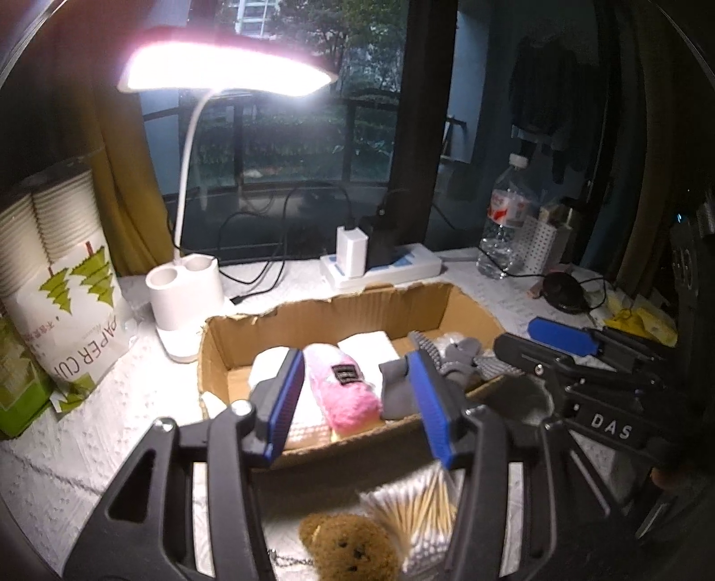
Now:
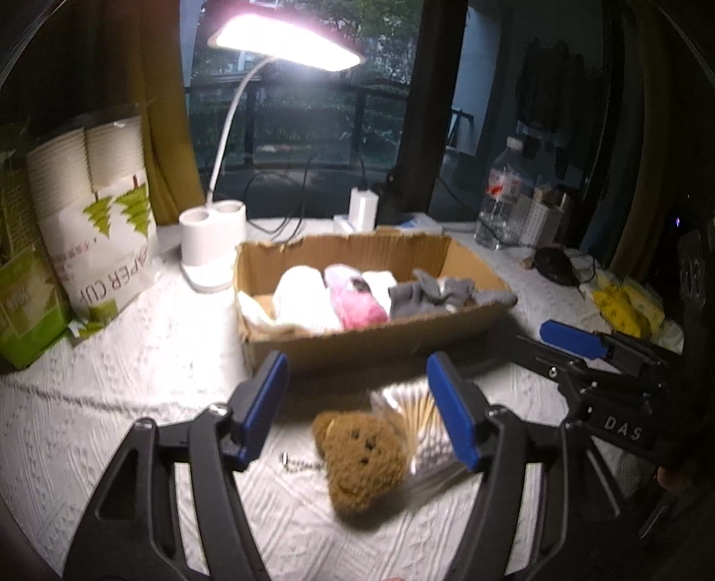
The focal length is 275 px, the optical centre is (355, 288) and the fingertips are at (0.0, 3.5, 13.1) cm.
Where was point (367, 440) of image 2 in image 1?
[356, 548]
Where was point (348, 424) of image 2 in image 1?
[335, 532]
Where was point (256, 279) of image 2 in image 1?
[230, 353]
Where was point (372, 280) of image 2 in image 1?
[360, 350]
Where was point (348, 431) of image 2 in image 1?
[335, 540]
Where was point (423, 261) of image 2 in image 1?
[421, 313]
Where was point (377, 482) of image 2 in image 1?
out of view
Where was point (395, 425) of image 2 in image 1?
[387, 528]
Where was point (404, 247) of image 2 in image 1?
[398, 303]
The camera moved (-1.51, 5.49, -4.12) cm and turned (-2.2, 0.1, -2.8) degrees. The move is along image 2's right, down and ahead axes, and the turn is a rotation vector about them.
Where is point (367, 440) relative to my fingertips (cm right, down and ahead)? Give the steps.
Match in image 1: (356, 548)
Lens distortion: too large to triangulate
Depth ≈ 15.5 cm
Right of the camera ≈ 0.8 cm
Down from the camera ≈ 9.6 cm
From the fingertips = (right, down, depth) - fingertips = (0.8, 9.6, 15.5) - (0.0, 3.5, 13.1) = (0.8, 6.1, 2.4) cm
Would the fingertips close on that exact spot? no
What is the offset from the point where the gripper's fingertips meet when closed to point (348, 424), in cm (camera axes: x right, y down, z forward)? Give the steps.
Match in image 1: (335, 532)
Lens distortion: too large to triangulate
Depth ≈ 16.3 cm
Right of the camera ≈ -0.5 cm
Down from the camera ≈ 8.9 cm
From the fingertips = (right, down, depth) - fingertips = (-0.5, 8.9, 16.3) - (0.0, 3.5, 13.1) = (-0.5, 5.4, 3.2) cm
Would the fingertips close on that exact spot? no
